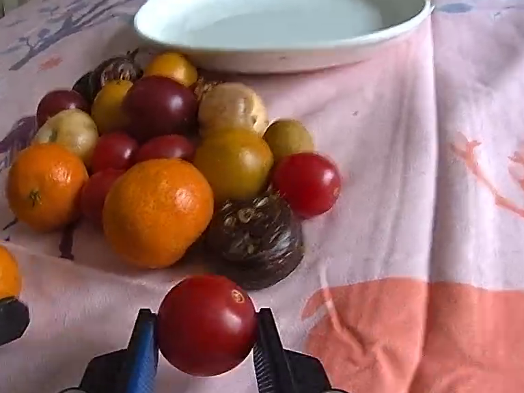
<question>If a hand at the photo's centre reaches for the big orange at pixel 160,204, does it go left or right?</question>
<answer>left</answer>
<question>Moving from the big orange at pixel 160,204 to the dark brown wrinkled fruit at pixel 255,238, does the horizontal pixel coordinate increase?</question>
<answer>yes</answer>
<question>Of the statements the red tomato at pixel 205,328 is nearer or the dark brown wrinkled fruit at pixel 255,238 is nearer, regarding closeness to the lens, which one is an error?</question>
<answer>the dark brown wrinkled fruit is nearer</answer>
<question>Scanning this photo from top to bottom, which do you reach first, the big orange at pixel 160,204 or the red tomato at pixel 205,328?</question>
<answer>the big orange</answer>
